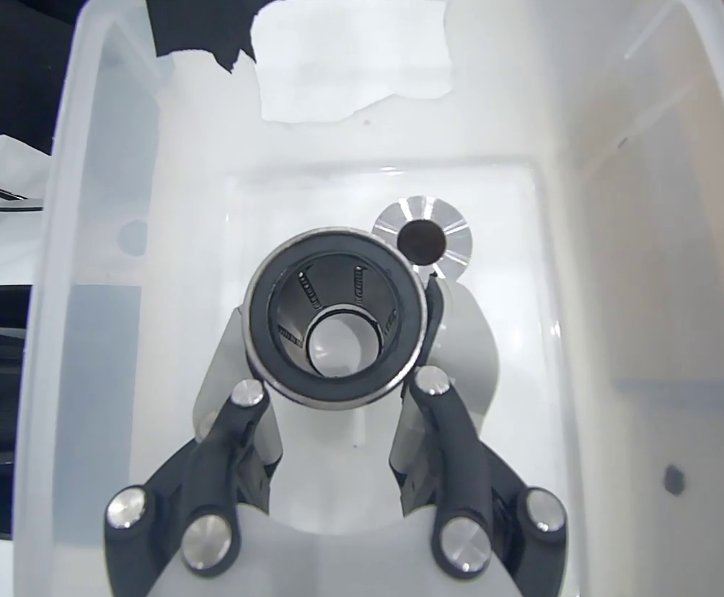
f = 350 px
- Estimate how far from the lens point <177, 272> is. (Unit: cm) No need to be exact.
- 17 centimetres.
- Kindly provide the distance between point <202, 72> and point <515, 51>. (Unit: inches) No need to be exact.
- 5 inches.
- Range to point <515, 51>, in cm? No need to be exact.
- 13 centimetres.
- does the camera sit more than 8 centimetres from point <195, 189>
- Yep.
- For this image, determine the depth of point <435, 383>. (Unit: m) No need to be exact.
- 0.09 metres.
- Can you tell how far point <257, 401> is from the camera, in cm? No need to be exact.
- 8 centimetres.
